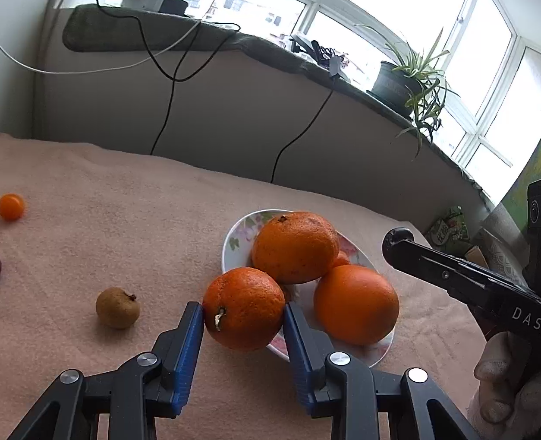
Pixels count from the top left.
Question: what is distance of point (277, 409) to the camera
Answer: 5.8 inches.

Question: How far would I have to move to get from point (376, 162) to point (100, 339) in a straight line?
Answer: 24.9 inches.

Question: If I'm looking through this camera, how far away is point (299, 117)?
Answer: 18.8 inches.

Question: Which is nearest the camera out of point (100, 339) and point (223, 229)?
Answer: Point (100, 339).

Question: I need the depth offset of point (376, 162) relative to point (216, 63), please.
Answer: 8.8 inches.

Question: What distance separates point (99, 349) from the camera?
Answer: 5.0 inches.

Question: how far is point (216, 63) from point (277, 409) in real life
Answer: 18.1 inches.

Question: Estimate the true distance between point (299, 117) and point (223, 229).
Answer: 12.2 inches.

